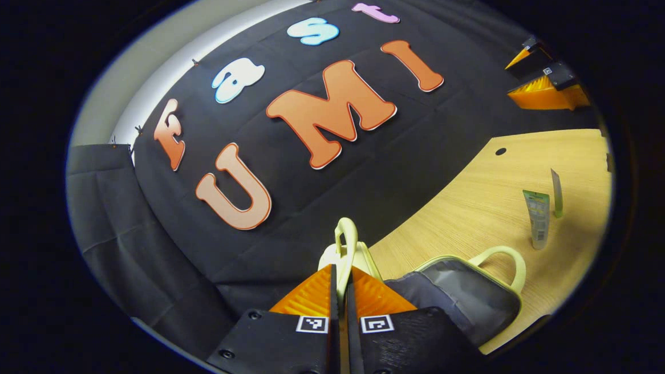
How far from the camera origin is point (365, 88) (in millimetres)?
437

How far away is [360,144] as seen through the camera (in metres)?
0.476

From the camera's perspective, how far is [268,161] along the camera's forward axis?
1.556 feet

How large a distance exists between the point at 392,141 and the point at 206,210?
0.629m

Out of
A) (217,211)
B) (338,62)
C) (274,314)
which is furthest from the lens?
(217,211)

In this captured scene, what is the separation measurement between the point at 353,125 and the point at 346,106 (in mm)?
64

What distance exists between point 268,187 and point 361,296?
0.448 metres

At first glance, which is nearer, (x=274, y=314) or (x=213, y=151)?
(x=274, y=314)

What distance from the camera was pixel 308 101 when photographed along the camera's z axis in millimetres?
439

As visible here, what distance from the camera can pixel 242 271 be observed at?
0.541 metres

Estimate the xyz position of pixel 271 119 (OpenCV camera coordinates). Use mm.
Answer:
(-167, -209, 448)

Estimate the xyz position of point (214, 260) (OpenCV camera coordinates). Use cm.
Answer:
(-44.3, 31.0, 52.7)

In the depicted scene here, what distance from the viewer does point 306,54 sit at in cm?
40.2

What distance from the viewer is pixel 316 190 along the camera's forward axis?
0.500 metres

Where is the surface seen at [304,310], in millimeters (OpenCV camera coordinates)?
(-17, 80, 81)

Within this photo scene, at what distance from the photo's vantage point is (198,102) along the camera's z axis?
16.15 inches

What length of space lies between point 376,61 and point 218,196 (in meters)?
0.673

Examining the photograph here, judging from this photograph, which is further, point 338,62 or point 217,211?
point 217,211

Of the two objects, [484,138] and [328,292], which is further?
[484,138]

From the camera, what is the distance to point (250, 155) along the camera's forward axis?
0.467m

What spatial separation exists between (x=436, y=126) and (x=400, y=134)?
13.6cm

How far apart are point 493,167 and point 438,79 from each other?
0.365 m

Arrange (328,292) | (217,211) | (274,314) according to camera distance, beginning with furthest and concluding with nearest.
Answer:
1. (217,211)
2. (328,292)
3. (274,314)
